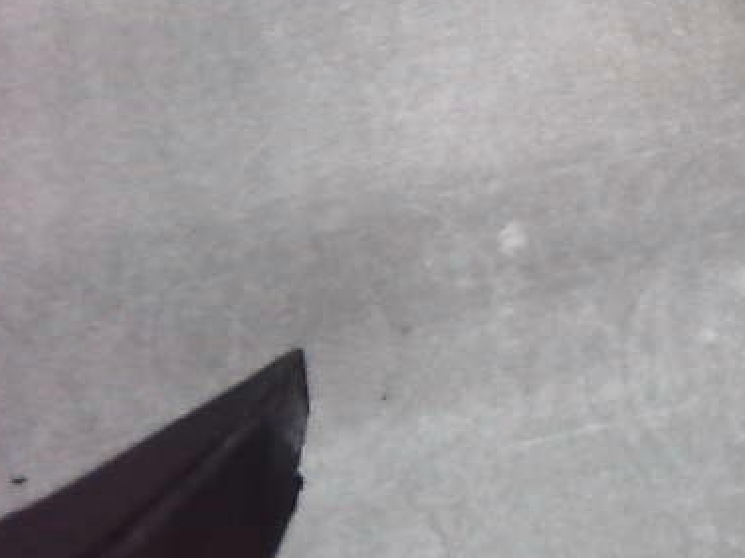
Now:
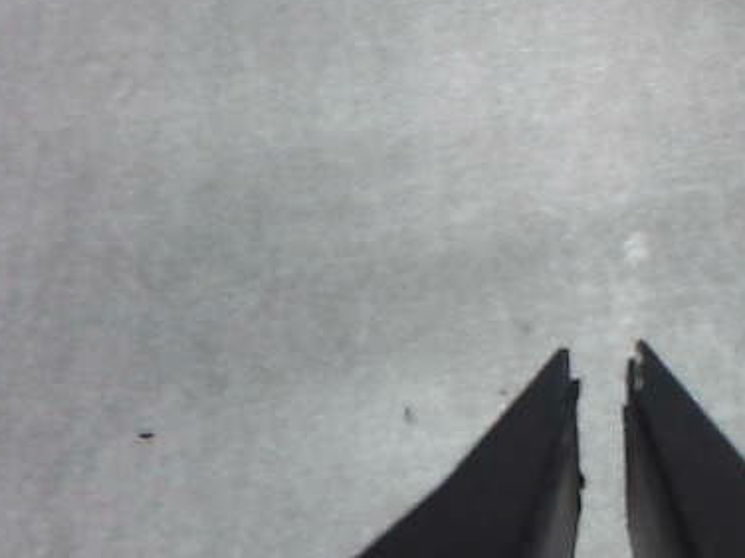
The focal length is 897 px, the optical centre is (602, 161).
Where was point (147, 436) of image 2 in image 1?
[19, 481]
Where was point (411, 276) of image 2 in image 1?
[281, 290]
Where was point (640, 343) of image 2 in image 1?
[523, 331]
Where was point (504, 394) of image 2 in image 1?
[385, 399]
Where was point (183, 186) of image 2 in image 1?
[36, 224]
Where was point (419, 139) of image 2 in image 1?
[279, 150]
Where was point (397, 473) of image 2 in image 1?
hidden
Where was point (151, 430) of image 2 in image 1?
[23, 475]
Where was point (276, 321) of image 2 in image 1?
[143, 351]
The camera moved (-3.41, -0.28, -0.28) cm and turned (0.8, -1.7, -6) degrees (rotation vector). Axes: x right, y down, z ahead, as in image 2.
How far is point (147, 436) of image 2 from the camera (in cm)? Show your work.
Match in image 1: (19, 481)
Lens distortion: small
Corrected for the turn = (19, 481) rotated by (-0.8, 1.7, 6) degrees = (23, 428)
Shift in x = 23 - 147 = -124 px
Pixels from centre = 23 - 602 = -579 px
Depth = (focal length * move right - pixels from centre * move ahead) / shift = (897 * (-3.41) - (-579) * (-0.28)) / (-124) = (-3058.77 - 162.12) / (-124) = -3220.89 / (-124) = 26.0 cm
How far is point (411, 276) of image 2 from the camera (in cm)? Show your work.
Match in image 1: (281, 290)
Lens distortion: small
Corrected for the turn = (281, 290) rotated by (-0.8, 1.7, 6) degrees = (298, 269)
Shift in x = 298 - 411 = -113 px
Pixels from centre = 298 - 602 = -304 px
Depth = (focal length * move right - pixels from centre * move ahead) / shift = (897 * (-3.41) - (-304) * (-0.28)) / (-113) = (-3058.77 - 85.12) / (-113) = -3143.89 / (-113) = 27.8 cm
